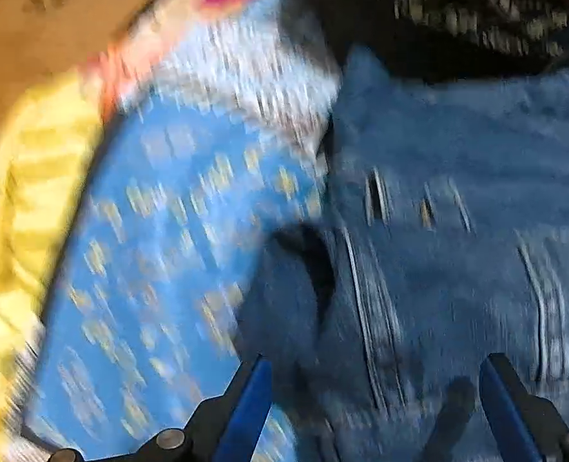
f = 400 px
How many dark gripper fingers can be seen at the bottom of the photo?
Two gripper fingers
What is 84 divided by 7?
12
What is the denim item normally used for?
It is normally worn as clothing.
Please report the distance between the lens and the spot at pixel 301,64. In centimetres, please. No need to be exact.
around 27 cm
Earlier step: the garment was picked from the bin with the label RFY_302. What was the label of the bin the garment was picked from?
RFY_302
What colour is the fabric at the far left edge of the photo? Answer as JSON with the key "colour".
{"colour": "yellow"}
